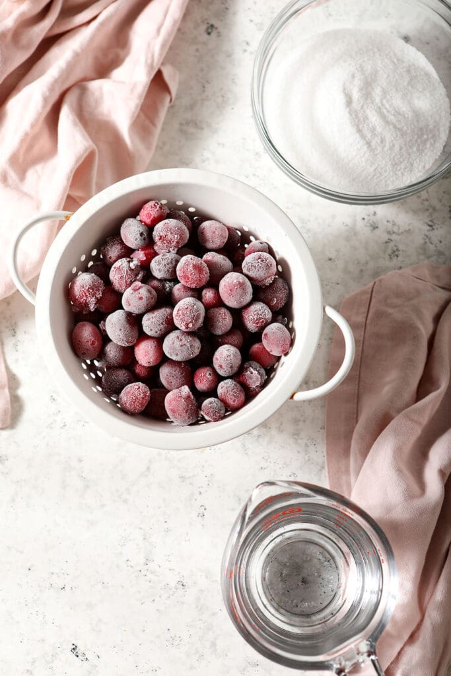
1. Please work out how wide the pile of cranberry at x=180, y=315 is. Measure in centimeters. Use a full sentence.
The physical width of the pile of cranberry at x=180, y=315 comes out to 12.6 cm.
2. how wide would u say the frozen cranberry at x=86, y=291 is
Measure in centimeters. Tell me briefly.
The frozen cranberry at x=86, y=291 is approximately 2.0 cm in width.
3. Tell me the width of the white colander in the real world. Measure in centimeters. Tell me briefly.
The true width of the white colander is 20.4 cm.
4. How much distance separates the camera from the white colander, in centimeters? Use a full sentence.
From the lens, the white colander is about 59.7 cm away.
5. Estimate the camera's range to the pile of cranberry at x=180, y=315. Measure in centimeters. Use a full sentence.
By my estimate, the pile of cranberry at x=180, y=315 is 56.7 cm from the camera.
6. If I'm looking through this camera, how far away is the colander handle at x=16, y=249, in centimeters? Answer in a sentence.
The distance between the camera and the colander handle at x=16, y=249 comes out to 56.8 cm.
